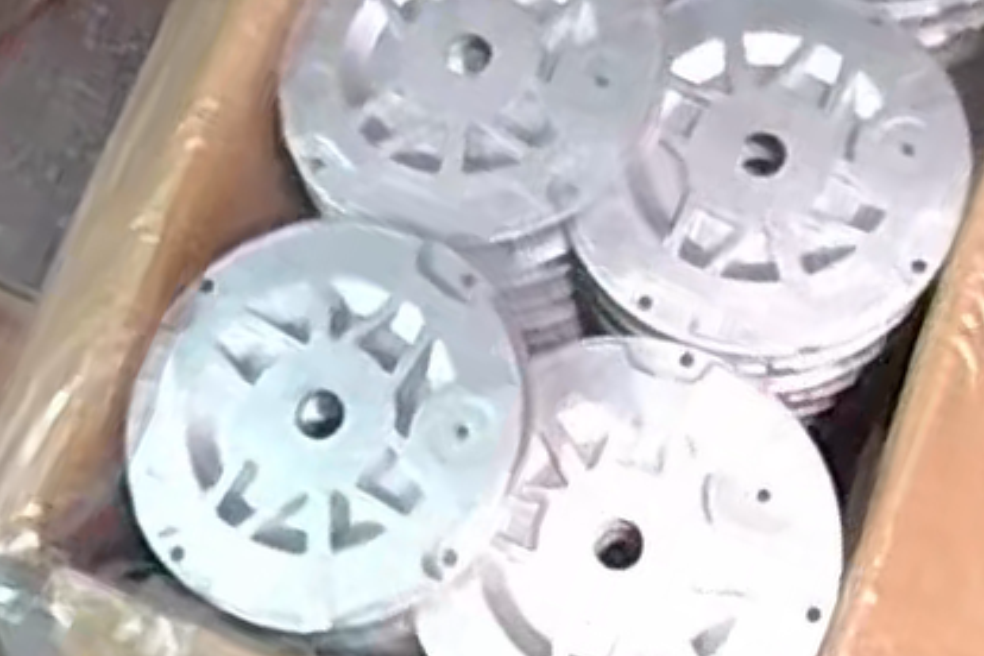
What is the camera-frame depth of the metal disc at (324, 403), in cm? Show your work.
Edges: (324, 219), (324, 637)
Physical size parallel to the image plane: about 13.9 cm
Apparent size = 637 - 219 = 418 px
Focal length: about 1570 px
Distance from the camera = focal length * physical size / apparent size = 1570 * 13.9 / 418 = 52.2 cm
